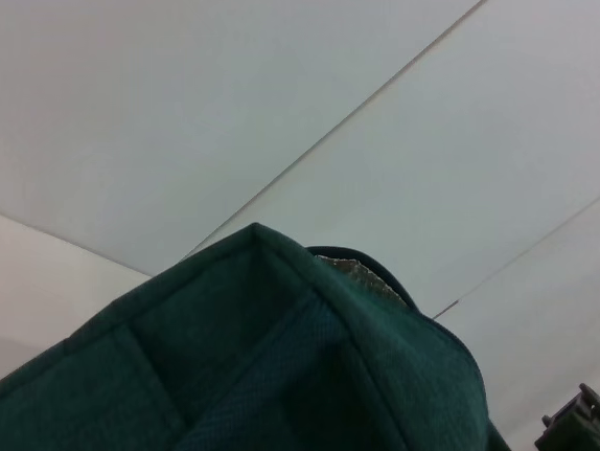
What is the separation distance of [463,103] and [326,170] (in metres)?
0.12

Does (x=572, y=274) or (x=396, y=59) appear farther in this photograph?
(x=572, y=274)

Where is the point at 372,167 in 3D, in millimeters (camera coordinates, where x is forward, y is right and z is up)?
(520, 59, 47)

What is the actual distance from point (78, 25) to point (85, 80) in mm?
34

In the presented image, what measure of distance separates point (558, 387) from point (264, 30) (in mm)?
1020

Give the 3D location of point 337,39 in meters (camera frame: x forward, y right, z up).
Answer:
(0.415, 0.024, 0.120)

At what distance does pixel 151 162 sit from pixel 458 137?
257 mm

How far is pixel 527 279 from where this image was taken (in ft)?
2.59

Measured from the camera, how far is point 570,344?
103.5cm

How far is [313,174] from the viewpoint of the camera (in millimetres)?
498

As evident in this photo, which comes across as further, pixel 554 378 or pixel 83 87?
pixel 554 378

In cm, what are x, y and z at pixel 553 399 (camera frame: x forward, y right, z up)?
(121.8, 47.9, -32.9)

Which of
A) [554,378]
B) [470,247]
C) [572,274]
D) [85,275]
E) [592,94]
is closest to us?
[85,275]

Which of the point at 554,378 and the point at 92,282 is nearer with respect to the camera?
the point at 92,282

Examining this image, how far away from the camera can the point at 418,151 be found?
527mm

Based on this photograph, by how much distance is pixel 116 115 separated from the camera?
392 mm

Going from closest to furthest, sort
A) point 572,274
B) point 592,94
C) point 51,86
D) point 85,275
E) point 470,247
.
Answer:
point 51,86 < point 85,275 < point 592,94 < point 470,247 < point 572,274

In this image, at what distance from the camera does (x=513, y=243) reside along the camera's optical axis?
2.313 ft

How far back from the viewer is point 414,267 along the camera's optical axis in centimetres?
66.3

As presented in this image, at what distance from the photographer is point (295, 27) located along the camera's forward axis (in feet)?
1.30

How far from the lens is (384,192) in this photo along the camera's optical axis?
1.804 feet

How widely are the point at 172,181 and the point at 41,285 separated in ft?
0.36

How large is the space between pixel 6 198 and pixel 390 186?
29.9 centimetres
